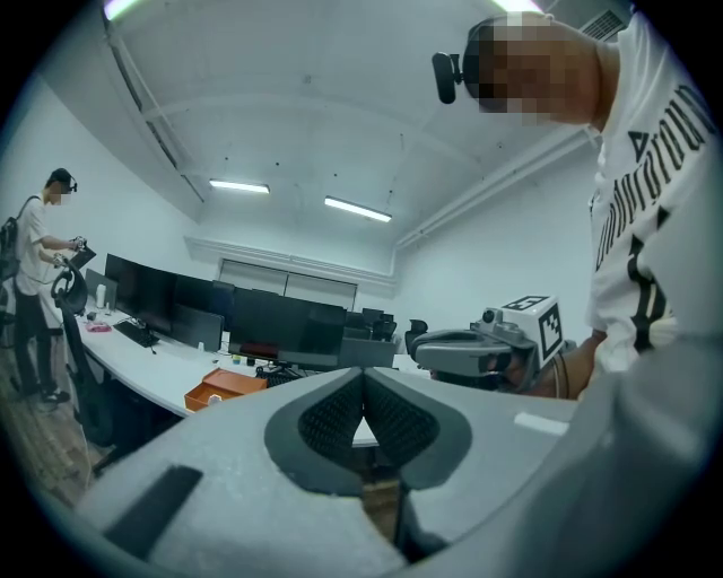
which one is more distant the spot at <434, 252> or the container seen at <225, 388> spot at <434, 252>
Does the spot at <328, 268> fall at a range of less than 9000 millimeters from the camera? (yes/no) Yes
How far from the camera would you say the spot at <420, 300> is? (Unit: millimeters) 3381
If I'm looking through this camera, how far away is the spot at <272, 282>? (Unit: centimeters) 388
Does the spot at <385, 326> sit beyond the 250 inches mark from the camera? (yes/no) No
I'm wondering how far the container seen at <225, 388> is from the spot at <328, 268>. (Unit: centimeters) 328
